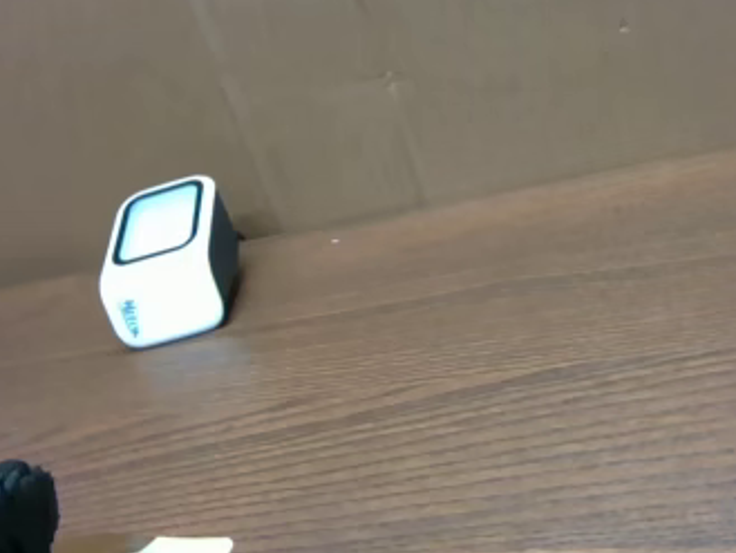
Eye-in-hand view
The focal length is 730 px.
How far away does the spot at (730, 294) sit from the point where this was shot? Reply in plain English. It's roughly 0.407 m from the lens.
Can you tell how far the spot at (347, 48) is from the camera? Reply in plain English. Estimated at 0.604 m.
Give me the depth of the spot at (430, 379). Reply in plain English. Somewhere near 0.434 m.
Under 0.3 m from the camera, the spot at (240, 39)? no
